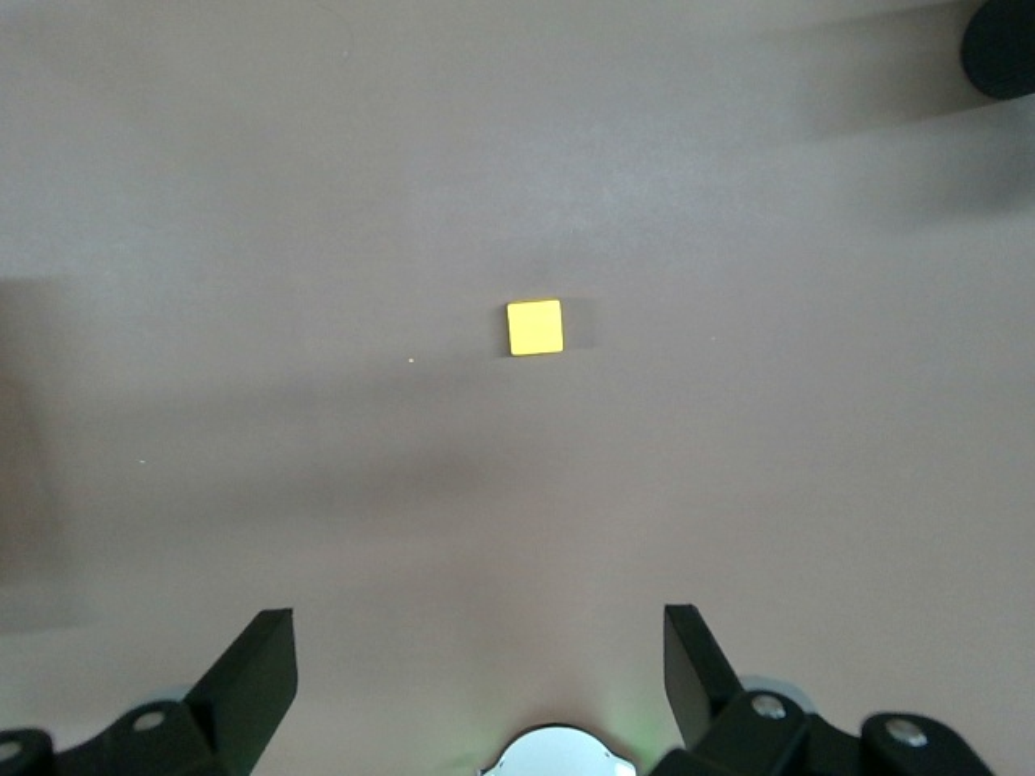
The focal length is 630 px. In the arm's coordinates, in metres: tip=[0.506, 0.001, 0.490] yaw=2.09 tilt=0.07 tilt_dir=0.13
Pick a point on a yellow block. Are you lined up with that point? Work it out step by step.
Yellow block: at (537, 330)
Where the gripper would land: (519, 360)
Error right in the image ~ 0.018 m
Error up in the image ~ 0.034 m
Image right, in the arm's axes = (cos(yaw), sin(yaw)) = (cos(2.09), sin(2.09)) = (-0.496, 0.868)
Image up, in the arm's axes = (-sin(yaw), cos(yaw)) = (-0.868, -0.496)
Move = error right * image right + error up * image up = 0.018 * (-0.496, 0.868) + 0.034 * (-0.868, -0.496) = (-0.038, -0.001) m
New position = tip + move = (0.506, 0.001) + (-0.038, -0.001) = (0.468, 0.000) m
Distance to move = sqrt((-0.038)**2 + (-0.001)**2) = 0.038 m
Lined up (within 0.02 m)? 0.038 >= 0.02, so no
